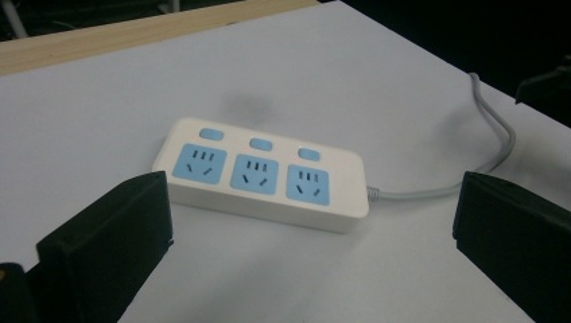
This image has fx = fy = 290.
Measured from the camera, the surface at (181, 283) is 8 inches away.
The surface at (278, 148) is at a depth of 10 inches.
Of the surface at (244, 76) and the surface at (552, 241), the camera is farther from the surface at (244, 76).
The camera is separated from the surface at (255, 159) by 9 inches.
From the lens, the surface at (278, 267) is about 8 inches away.
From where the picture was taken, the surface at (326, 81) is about 15 inches away.
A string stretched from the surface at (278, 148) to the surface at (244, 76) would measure 6 inches.
